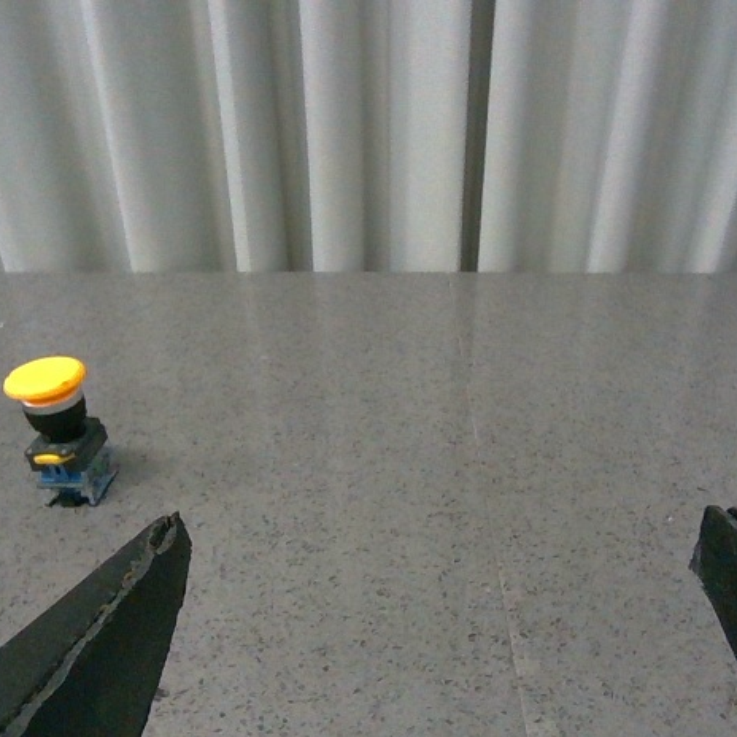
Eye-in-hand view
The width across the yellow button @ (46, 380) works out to 3.8 centimeters.
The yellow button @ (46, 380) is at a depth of 31.6 centimeters.
